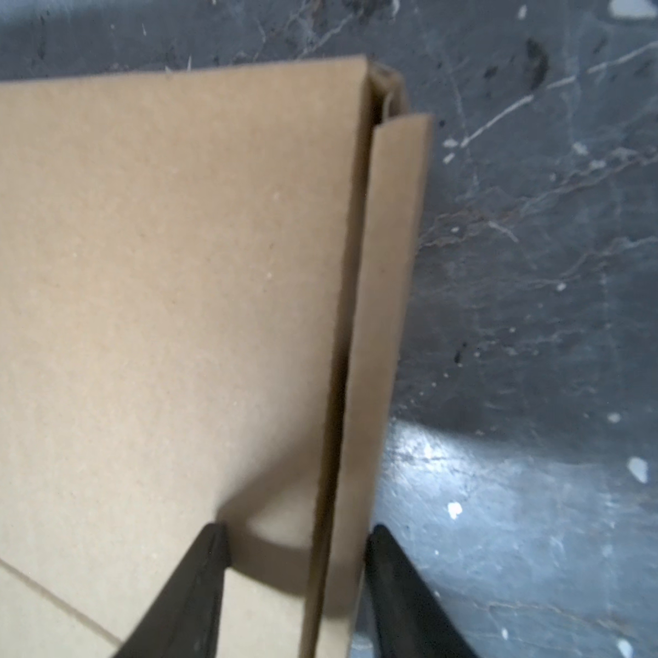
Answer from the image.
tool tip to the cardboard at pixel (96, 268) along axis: 3 centimetres
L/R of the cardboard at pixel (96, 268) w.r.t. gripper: left
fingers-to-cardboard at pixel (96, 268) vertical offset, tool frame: up: 6 centimetres
